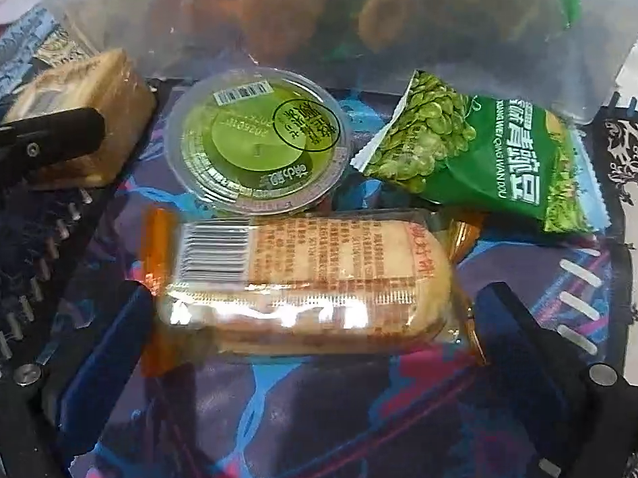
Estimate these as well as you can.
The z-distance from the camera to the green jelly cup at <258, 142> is 12 cm.
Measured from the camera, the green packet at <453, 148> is 11 cm away.
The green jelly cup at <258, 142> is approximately 6 cm in width.
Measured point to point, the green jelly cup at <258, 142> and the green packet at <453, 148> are 6 cm apart.
